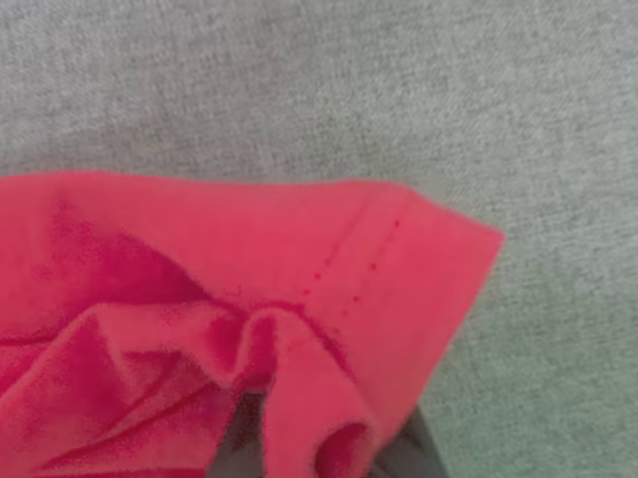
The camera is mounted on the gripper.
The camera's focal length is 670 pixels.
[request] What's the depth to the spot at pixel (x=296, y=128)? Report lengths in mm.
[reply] 158 mm
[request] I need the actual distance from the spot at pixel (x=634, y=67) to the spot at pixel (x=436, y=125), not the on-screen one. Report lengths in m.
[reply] 0.048 m
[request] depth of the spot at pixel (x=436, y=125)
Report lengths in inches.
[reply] 6.2 in
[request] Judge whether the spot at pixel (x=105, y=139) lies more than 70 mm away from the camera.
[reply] yes
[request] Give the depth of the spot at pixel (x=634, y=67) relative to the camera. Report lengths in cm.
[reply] 15.7 cm
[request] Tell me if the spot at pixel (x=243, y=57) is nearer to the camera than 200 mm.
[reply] yes
